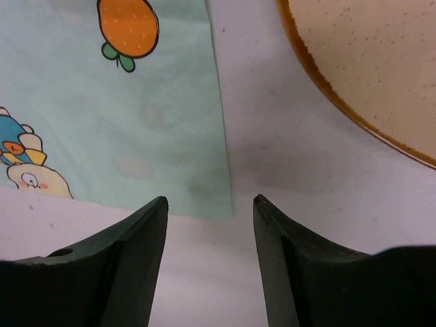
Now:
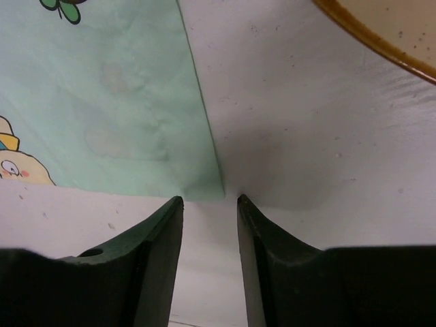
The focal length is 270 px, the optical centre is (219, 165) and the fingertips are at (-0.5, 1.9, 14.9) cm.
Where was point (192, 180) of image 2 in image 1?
[205, 201]
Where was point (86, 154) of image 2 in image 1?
[111, 173]
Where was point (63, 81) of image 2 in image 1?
[106, 112]
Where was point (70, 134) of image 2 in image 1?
[100, 155]
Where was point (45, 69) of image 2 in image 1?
[91, 101]
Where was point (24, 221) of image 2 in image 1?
[27, 231]
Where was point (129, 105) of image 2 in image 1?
[161, 137]
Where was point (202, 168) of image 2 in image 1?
[216, 191]
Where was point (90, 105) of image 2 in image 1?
[125, 133]
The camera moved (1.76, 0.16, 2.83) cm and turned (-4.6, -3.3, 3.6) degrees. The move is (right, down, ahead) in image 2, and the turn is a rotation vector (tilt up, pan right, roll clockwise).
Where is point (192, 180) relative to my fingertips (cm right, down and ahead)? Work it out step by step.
Same point in image 1: (205, 201)
Lens distortion: small
Corrected for the turn = (205, 201) rotated by (4.6, 3.3, -3.6) degrees = (222, 179)
Parallax in x = 222 - 192 = 30 px
Pixels from centre = 222 - 219 = 3 px
Depth = (focal length * move right - pixels from centre * move ahead) / parallax = (270 * 1.76 - 3 * 2.83) / 30 = (475.2 - 8.49) / 30 = 466.71 / 30 = 15.6 cm
Right of the camera = (x - centre x) * depth / focal length = (192 - 219) * 15.6 / 270 = -1.6 cm
Down from the camera = (y - centre y) * depth / focal length = (180 - 165) * 15.6 / 270 = 0.9 cm
Offset = (right, down, depth) - fingertips = (-1.6, 0.9, 15.6) - (-0.5, 1.9, 14.9) = (-1.1, -1.0, 0.7) cm
Is that point where the fingertips would close? maybe
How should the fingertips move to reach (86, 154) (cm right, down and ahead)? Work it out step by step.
Same point in image 1: (111, 173)
Lens distortion: small
Corrected for the turn = (111, 173) rotated by (4.6, 3.3, -3.6) degrees = (129, 158)
Parallax in x = 129 - 86 = 43 px
Pixels from centre = 129 - 219 = -90 px
Depth = (focal length * move right - pixels from centre * move ahead) / parallax = (270 * 1.76 - (-90) * 2.83) / 43 = (475.2 - (-254.7)) / 43 = 729.9 / 43 = 17.0 cm
Right of the camera = (x - centre x) * depth / focal length = (86 - 219) * 17.0 / 270 = -8.4 cm
Down from the camera = (y - centre y) * depth / focal length = (154 - 165) * 17.0 / 270 = -0.7 cm
Offset = (right, down, depth) - fingertips = (-8.4, -0.7, 17.0) - (-0.5, 1.9, 14.9) = (-7.9, -2.6, 2.1) cm
Is that point where the fingertips would close? no
